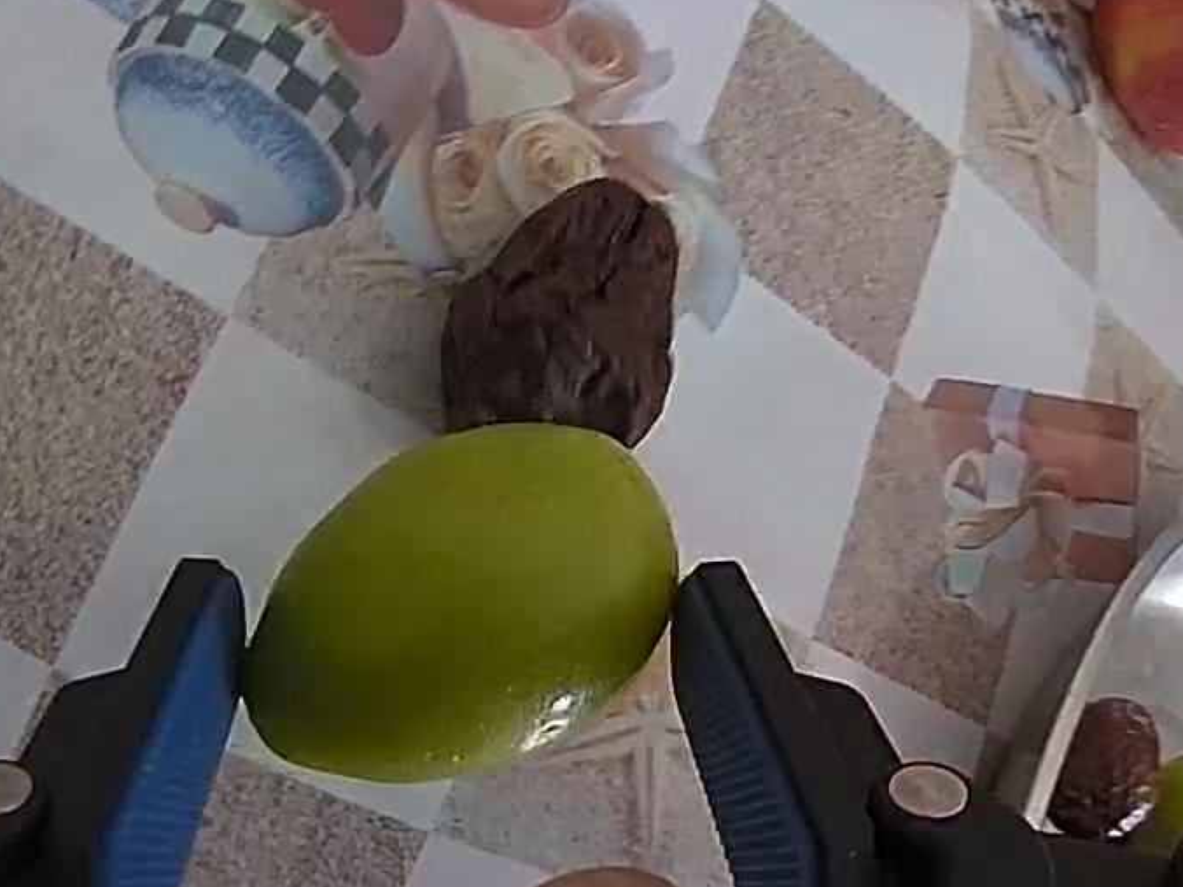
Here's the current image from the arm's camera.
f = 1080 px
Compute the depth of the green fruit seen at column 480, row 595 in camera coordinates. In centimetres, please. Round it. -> around 11 centimetres
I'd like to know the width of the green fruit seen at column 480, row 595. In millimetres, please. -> around 36 millimetres
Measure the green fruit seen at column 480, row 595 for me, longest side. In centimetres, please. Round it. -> around 5 centimetres
